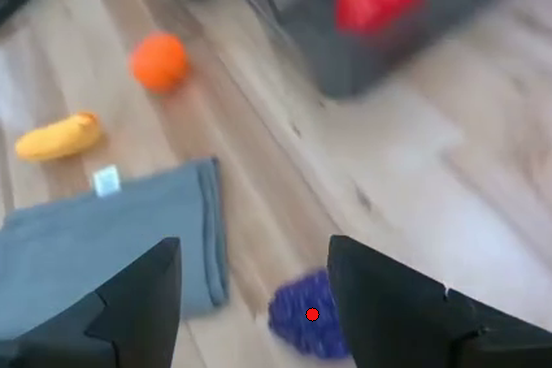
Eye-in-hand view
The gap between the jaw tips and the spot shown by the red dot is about 12.9 cm.
